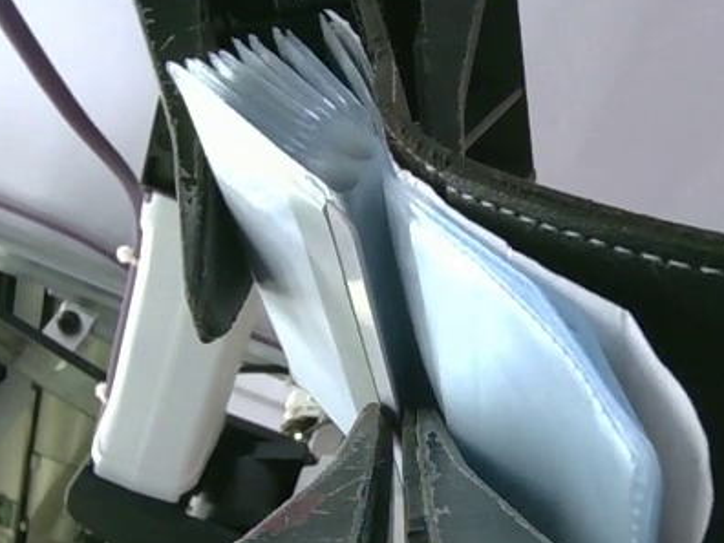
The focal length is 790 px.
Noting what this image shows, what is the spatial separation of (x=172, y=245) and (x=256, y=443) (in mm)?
172

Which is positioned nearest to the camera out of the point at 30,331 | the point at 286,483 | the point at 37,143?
the point at 286,483

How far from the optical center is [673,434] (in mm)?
95

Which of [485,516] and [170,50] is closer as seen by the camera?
[485,516]

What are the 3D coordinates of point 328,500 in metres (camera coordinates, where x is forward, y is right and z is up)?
(0.094, -0.004, -0.027)

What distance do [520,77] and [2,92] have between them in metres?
0.636

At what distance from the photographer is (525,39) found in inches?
23.52

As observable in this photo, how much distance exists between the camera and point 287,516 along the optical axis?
0.090 m

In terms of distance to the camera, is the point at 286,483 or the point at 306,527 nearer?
the point at 306,527

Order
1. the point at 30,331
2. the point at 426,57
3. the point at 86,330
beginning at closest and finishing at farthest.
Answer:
the point at 426,57 < the point at 30,331 < the point at 86,330

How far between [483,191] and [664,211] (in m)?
0.587

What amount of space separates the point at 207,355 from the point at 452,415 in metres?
0.280

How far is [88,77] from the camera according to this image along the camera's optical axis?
682 mm

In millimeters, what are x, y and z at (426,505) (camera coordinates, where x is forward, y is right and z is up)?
(92, 8, -28)

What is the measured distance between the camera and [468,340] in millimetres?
118

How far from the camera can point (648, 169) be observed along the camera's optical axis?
0.631m

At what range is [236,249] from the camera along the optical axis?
0.179 meters

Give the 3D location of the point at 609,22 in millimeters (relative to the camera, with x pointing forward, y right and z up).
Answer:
(578, 184, 183)

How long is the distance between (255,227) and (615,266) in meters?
0.088

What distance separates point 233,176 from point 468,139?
0.057m

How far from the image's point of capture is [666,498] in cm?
9.8

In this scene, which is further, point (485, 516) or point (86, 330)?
point (86, 330)

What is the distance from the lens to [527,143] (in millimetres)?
209
